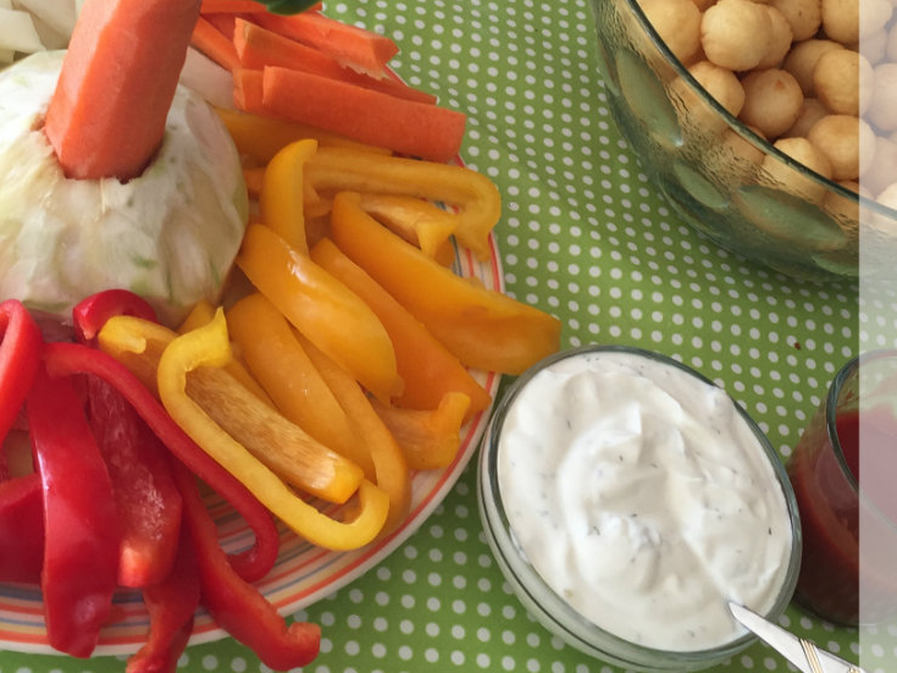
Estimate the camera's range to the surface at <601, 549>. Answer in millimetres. Approx. 408 mm
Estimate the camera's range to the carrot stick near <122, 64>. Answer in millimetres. Approx. 404 mm
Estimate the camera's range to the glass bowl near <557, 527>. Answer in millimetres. Approx. 414 mm
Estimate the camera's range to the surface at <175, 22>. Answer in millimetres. Approx. 396 mm
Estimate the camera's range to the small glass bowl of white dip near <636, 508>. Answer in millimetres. Approx. 418 mm
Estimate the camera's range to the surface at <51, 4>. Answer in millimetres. Approx. 505 mm
